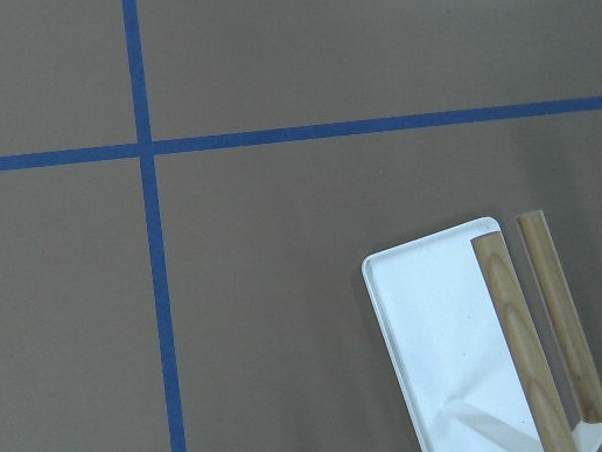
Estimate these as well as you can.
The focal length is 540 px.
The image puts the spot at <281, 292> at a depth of 38 cm.
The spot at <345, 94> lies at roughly 40 cm from the camera.
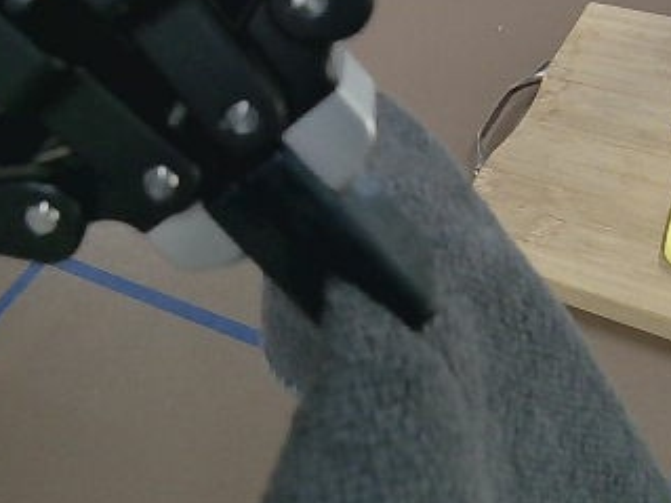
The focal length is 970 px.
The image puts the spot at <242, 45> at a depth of 14 cm.
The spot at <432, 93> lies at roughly 66 cm from the camera.
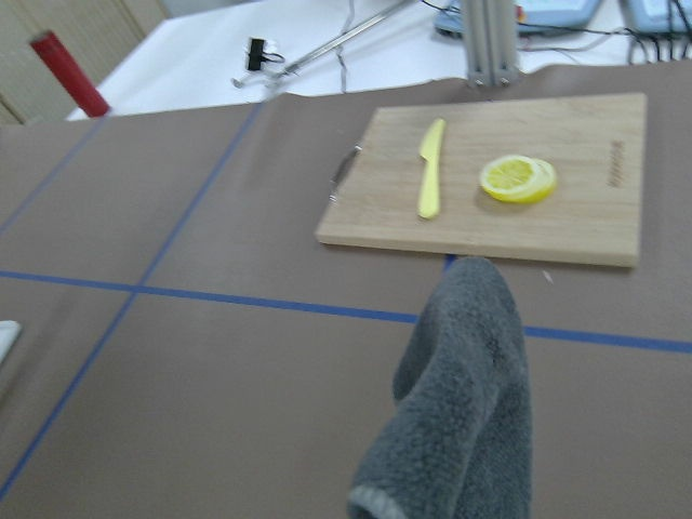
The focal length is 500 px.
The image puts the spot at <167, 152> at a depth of 86 cm.
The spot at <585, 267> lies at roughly 46 cm from the camera.
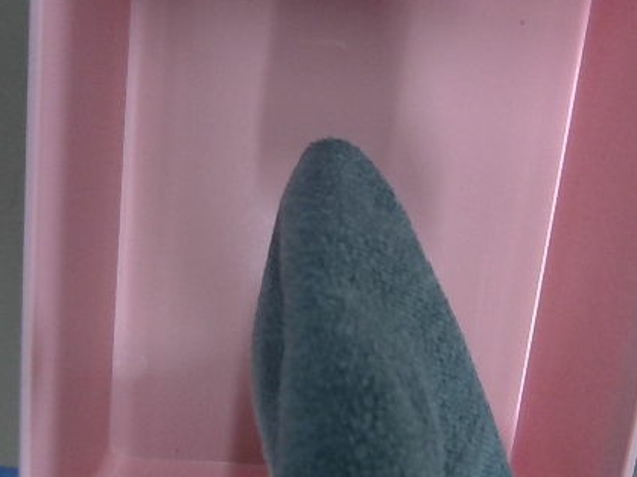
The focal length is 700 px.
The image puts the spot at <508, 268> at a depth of 37 cm.
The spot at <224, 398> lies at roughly 39 cm from the camera.
